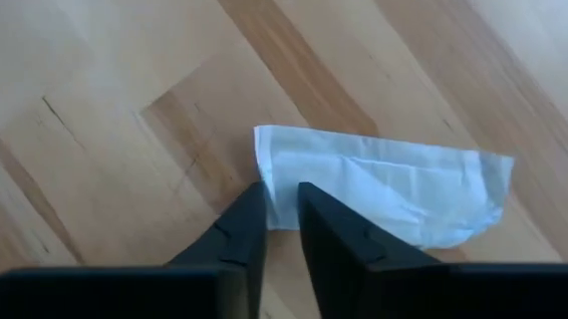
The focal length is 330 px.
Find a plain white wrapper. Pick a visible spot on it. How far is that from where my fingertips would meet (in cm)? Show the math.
Where the fingertips would meet: pixel (286, 195), depth ≈ 10.9 cm
Plain white wrapper: pixel (428, 190), depth ≈ 10.5 cm
Ahead = object depth - fingertip depth = 10.5 - 10.9 = -0.4 cm
Right of the fingertips ≈ 4.6 cm
Down from the fingertips ≈ -0.2 cm
Straight-line distance = √(ahead² + right² + down²) = √((-0.4)² + 4.6² + (-0.2)²) = 4.6 cm
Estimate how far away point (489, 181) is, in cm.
10.9
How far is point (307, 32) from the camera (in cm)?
10.5
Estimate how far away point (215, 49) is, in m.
0.103
